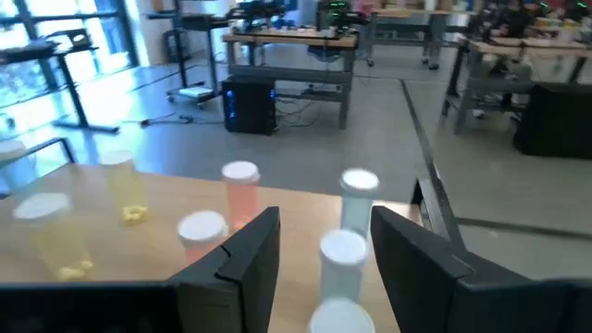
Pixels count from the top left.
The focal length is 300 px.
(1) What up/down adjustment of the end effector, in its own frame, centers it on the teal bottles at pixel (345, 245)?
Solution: down: 1.6 inches
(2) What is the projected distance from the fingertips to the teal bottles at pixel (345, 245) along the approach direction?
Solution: approx. 1.6 inches
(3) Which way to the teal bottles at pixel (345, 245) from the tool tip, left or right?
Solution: right
